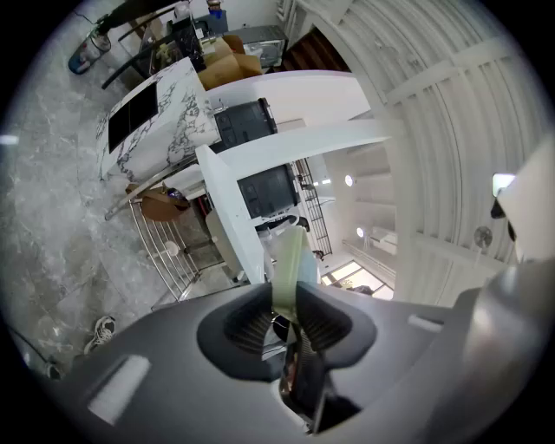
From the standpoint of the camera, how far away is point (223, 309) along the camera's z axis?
0.066m

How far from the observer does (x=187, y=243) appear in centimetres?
99.4

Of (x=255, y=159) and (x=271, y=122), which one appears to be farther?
(x=271, y=122)

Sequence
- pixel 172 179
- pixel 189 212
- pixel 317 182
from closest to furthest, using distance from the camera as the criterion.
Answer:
pixel 172 179
pixel 189 212
pixel 317 182

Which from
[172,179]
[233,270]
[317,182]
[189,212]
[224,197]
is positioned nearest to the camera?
[224,197]

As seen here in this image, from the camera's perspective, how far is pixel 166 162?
0.756 metres

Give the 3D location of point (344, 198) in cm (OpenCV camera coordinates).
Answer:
(333.1, -118.3, 633.3)

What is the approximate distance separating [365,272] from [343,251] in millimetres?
1977

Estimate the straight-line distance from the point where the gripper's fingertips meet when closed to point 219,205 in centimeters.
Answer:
48.0

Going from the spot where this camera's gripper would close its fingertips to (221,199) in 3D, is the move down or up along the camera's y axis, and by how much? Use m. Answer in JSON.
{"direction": "up", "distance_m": 0.139}

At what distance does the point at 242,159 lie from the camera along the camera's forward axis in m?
0.912

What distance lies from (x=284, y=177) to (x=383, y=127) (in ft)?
4.179

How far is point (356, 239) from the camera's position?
6.911m

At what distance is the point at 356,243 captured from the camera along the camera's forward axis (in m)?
6.808

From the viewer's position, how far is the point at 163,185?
20.97 inches

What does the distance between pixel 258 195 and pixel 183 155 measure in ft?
2.489

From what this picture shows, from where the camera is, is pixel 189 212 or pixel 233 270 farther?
pixel 189 212

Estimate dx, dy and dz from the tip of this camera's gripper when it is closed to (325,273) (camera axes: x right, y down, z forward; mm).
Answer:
(2486, 2855, 6610)

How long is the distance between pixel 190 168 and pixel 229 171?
341mm

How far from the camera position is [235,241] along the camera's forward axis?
0.535m

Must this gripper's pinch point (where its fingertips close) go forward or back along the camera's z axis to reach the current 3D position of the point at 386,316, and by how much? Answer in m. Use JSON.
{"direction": "back", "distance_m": 0.062}

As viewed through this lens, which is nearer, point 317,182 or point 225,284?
point 225,284

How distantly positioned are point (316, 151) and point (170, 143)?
1076 mm

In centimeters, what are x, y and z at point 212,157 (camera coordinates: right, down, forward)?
(-31.7, -29.9, 54.1)

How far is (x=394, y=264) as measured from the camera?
4.367 m

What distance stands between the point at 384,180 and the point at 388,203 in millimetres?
911

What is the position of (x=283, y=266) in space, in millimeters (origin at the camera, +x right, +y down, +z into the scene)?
(2, 39, 108)
